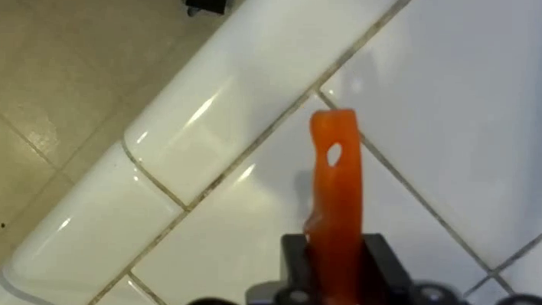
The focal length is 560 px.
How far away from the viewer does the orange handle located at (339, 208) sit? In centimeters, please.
Approximately 15.5 cm.
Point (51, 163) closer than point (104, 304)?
no
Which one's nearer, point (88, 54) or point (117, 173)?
Point (117, 173) is nearer the lens.
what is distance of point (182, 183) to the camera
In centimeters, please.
Around 22.5 cm.
